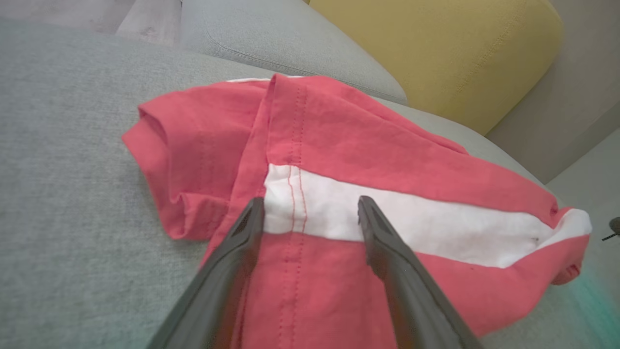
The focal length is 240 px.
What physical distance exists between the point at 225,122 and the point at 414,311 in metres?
0.109

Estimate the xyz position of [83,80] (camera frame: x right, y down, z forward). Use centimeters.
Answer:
(-14.3, -6.6, 14.1)

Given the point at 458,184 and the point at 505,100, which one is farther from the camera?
the point at 505,100

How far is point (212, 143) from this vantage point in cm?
10.7

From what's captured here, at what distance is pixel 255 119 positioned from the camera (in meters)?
0.130

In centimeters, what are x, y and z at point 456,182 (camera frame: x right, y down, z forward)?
(9.6, -0.2, 15.5)

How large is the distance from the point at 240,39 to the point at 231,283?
18.88 inches

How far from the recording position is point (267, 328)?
0.273 ft

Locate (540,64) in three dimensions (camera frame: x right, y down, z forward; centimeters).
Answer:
(62.0, -32.7, 60.9)

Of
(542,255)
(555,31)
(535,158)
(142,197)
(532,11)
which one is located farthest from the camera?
(535,158)

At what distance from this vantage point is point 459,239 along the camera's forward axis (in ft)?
0.426

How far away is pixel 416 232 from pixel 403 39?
81.8 cm

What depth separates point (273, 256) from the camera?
9.6 cm

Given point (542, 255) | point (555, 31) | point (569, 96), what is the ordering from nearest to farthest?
point (542, 255) < point (555, 31) < point (569, 96)

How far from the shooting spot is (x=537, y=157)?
0.693 m

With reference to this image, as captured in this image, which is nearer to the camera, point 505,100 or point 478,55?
point 478,55

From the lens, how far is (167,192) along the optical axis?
9.5 centimetres

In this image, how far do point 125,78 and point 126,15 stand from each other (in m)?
1.451

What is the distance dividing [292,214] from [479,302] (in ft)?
0.327

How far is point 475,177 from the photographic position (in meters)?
0.162

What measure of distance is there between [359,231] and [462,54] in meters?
0.698

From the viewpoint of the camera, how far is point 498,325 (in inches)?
4.33

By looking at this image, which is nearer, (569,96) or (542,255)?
(542,255)
